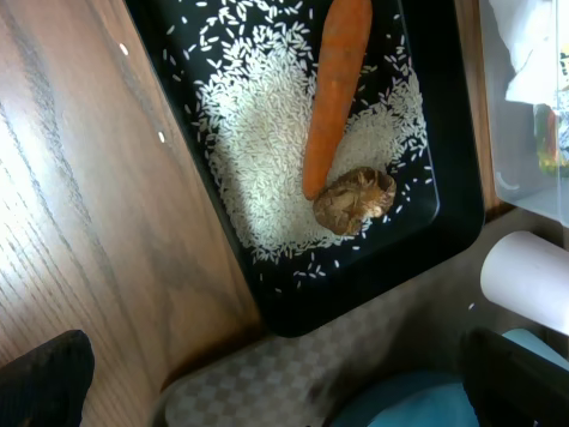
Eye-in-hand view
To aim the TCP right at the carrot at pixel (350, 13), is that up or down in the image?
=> Up.
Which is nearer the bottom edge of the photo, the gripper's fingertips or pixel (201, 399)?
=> Pixel (201, 399).
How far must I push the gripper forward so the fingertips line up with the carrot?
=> 192 mm.
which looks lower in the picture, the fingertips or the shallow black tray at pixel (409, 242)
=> The fingertips.
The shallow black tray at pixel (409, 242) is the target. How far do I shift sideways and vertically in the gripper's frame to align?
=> Right by 111 mm / down by 95 mm.
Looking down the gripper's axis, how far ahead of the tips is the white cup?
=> 194 mm.
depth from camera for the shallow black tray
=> 327 mm.
